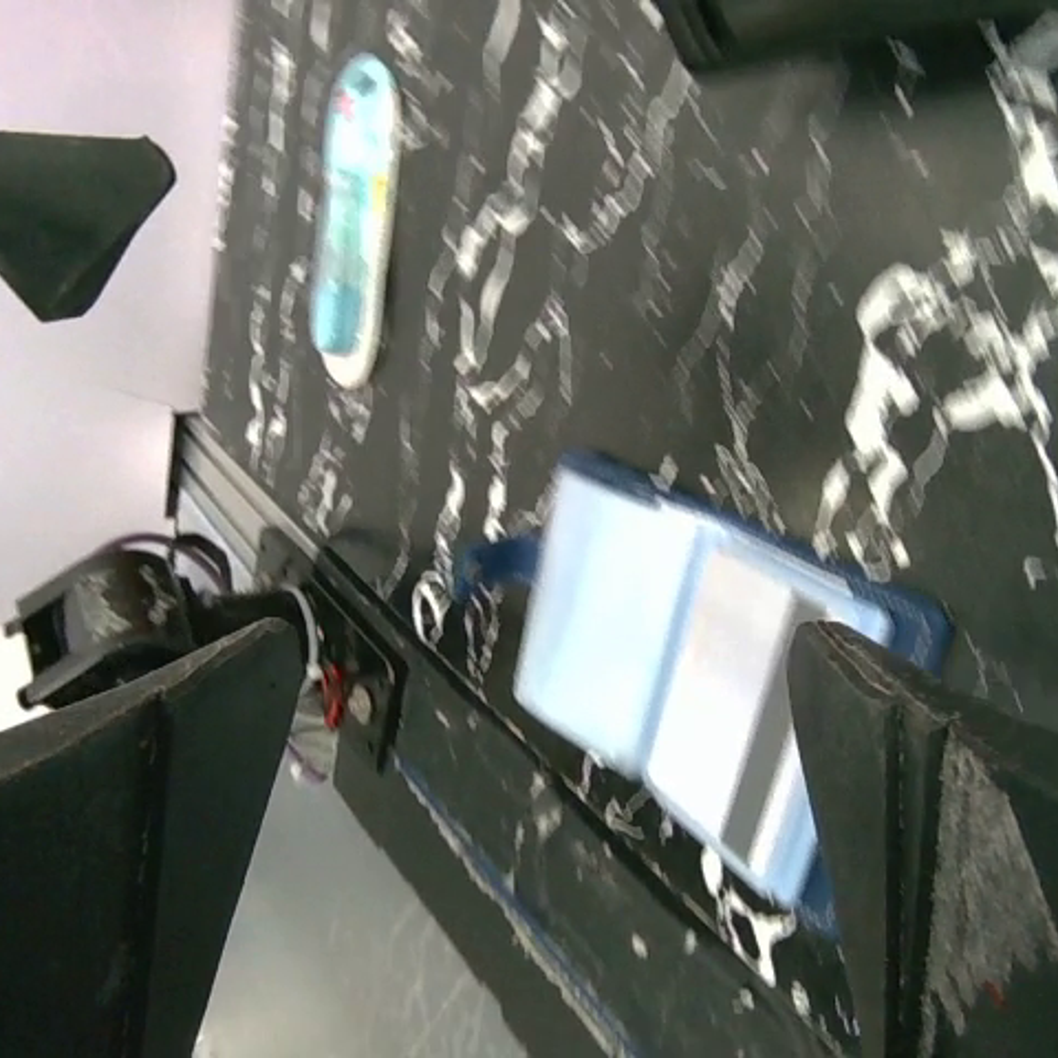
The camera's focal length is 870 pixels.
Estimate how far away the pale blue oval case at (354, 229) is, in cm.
45.4
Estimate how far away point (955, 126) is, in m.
0.217
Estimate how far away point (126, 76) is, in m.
0.588
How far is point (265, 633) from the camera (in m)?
0.133
